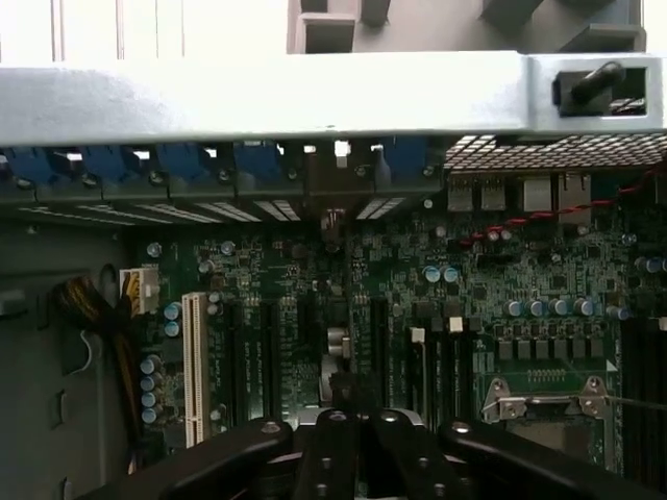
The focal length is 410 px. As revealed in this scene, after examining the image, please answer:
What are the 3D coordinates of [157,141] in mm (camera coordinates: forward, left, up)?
(83, 36, 23)

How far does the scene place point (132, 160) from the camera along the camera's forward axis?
0.116 m

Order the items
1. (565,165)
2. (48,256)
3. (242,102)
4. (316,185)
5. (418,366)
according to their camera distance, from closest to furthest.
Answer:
(242,102) < (316,185) < (48,256) < (565,165) < (418,366)

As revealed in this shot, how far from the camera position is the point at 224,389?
23.1 centimetres

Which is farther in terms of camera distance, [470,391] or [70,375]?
[470,391]

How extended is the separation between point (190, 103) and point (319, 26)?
15.6 centimetres

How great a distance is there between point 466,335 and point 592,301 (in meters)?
0.078

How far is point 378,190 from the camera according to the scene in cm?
12.4

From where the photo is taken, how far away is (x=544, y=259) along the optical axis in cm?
23.3

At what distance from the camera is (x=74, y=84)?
8.1cm

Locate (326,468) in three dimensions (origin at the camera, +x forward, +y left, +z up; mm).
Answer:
(80, 1, -42)

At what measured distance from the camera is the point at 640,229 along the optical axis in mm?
234

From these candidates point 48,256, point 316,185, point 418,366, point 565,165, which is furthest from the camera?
point 418,366

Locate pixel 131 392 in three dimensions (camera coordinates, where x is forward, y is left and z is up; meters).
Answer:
(0.220, 0.108, -0.074)

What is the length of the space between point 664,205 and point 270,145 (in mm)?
217

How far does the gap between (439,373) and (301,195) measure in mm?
150

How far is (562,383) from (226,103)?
23.9 centimetres

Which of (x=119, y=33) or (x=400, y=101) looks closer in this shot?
(x=400, y=101)

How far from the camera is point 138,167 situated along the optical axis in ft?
0.391

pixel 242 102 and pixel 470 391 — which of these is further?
pixel 470 391

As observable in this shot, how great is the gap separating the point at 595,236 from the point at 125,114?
0.247 metres

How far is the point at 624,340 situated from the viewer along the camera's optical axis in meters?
0.232

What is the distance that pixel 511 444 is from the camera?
91mm
